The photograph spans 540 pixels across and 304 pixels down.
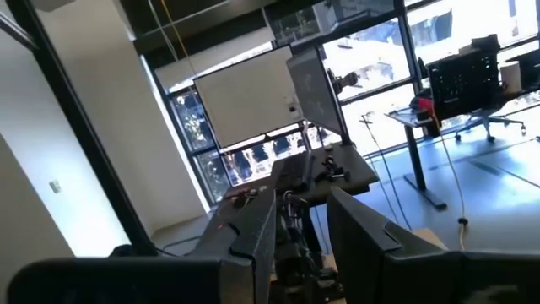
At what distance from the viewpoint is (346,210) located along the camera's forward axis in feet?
0.269

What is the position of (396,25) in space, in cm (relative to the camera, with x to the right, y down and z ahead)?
(153.0, -161.1, 344.8)

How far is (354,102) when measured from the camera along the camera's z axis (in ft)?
12.009

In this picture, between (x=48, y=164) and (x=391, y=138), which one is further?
(x=391, y=138)

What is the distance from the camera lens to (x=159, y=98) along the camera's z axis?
11.906ft

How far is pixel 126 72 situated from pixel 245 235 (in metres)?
4.007

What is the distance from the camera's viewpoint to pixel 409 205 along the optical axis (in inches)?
98.35

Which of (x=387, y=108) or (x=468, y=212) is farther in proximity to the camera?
(x=387, y=108)

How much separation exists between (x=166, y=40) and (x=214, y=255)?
399.9 centimetres

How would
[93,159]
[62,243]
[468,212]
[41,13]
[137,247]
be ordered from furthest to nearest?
1. [41,13]
2. [62,243]
3. [468,212]
4. [137,247]
5. [93,159]

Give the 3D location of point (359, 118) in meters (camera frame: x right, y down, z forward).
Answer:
(1.113, -0.449, 3.610)

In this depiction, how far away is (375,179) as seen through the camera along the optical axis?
1.009 metres

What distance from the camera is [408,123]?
2.239 m

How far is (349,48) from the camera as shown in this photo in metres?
3.549

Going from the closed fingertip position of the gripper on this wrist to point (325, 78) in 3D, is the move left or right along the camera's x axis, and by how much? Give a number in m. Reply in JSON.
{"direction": "right", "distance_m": 0.160}

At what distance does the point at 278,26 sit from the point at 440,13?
6.593ft

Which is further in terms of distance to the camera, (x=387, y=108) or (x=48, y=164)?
(x=387, y=108)

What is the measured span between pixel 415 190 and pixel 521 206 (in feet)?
2.698

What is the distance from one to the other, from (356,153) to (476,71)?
1.454 meters

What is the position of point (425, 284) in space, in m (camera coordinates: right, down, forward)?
(0.026, 0.023, 0.047)

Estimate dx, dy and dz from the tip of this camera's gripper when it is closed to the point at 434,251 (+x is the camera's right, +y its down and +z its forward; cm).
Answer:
(2.4, 0.3, -4.9)

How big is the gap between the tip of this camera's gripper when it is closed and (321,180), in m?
1.025

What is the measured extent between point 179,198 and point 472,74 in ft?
11.788

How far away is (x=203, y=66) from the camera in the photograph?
361.0cm

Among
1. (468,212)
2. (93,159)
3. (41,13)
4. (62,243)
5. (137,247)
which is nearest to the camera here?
(93,159)

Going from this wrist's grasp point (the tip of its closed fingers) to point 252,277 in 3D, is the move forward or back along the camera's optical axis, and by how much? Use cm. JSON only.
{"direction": "back", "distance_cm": 5.5}

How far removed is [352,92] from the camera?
3.657m
